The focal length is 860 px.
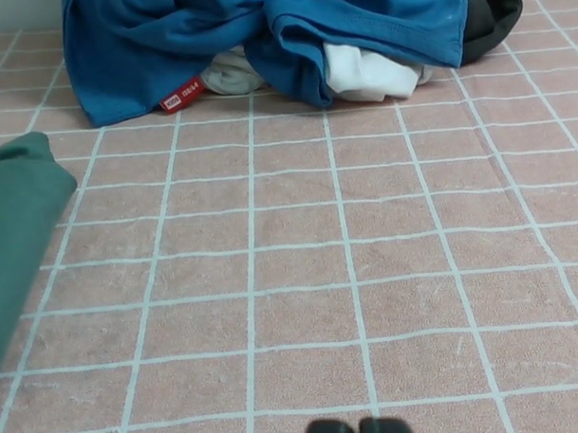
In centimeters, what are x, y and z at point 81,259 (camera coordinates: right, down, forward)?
(-10.4, 2.2, 43.7)

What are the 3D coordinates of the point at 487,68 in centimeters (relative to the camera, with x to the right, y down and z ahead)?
(14.2, -10.6, 61.6)

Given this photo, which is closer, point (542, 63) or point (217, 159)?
point (217, 159)

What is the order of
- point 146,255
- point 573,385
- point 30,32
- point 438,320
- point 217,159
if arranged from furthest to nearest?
1. point 30,32
2. point 217,159
3. point 146,255
4. point 438,320
5. point 573,385

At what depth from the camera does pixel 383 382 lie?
34.1cm

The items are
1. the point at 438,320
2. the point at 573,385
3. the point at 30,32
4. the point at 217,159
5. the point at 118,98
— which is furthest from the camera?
the point at 30,32

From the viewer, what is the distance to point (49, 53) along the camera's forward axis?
0.70 m

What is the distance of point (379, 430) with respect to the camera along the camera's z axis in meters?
0.11

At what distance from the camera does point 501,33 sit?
64.2cm

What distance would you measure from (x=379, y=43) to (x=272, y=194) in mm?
167

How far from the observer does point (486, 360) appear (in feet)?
1.14

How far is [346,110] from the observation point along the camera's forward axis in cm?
57.1

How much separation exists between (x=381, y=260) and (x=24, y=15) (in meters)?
0.47

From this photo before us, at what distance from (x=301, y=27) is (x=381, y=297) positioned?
246 millimetres

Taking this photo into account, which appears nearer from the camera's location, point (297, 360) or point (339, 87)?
point (297, 360)

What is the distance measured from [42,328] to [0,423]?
0.06m

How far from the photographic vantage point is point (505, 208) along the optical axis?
451mm

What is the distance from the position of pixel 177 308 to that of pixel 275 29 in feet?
0.78

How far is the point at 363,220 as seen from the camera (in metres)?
0.45

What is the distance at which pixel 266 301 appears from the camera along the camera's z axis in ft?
1.29

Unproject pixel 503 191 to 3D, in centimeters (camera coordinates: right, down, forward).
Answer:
(11.7, -1.4, 46.7)

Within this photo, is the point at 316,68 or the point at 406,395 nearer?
the point at 406,395

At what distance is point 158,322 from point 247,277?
0.05 metres
